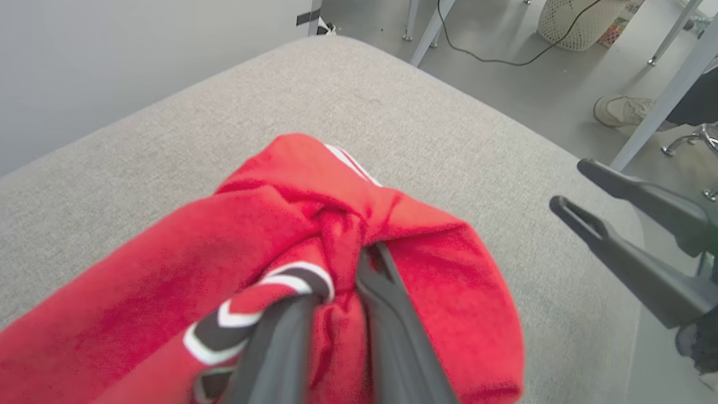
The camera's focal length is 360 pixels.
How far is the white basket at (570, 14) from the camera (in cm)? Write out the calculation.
True size ~ 28.4 cm
Endpoints: (544, 5), (606, 28)
Apparent size = sqrt((606 - 544)**2 + (28 - 5)**2) = 66 px
Distance = focal length * true size / apparent size = 360 * 28.4 / 66 = 154.9 cm
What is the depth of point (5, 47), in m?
0.369
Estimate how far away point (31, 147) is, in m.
0.453
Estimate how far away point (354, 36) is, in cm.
132.5
